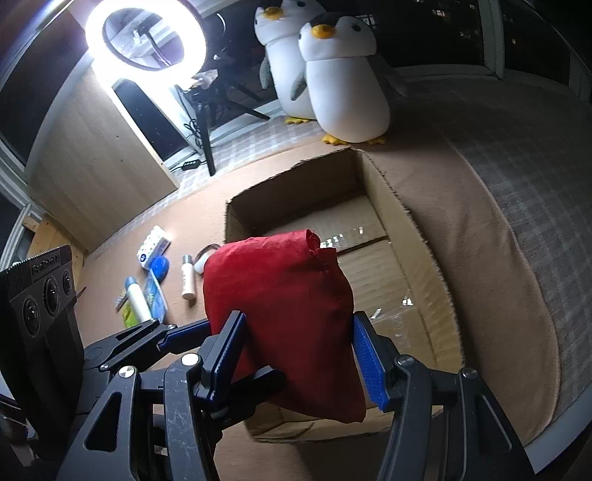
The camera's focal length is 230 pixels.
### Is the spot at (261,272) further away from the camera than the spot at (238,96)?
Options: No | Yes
No

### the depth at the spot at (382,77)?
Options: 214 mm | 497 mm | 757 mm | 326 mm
214 mm

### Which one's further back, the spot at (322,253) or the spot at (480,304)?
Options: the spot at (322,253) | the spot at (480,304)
the spot at (480,304)

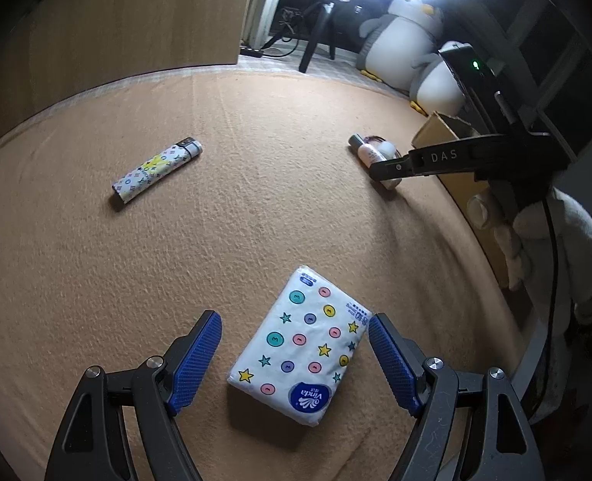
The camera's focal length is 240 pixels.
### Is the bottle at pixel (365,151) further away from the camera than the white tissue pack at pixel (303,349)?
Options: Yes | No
Yes

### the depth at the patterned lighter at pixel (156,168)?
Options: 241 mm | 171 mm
171 mm

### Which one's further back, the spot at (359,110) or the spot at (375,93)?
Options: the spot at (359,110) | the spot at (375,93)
the spot at (375,93)

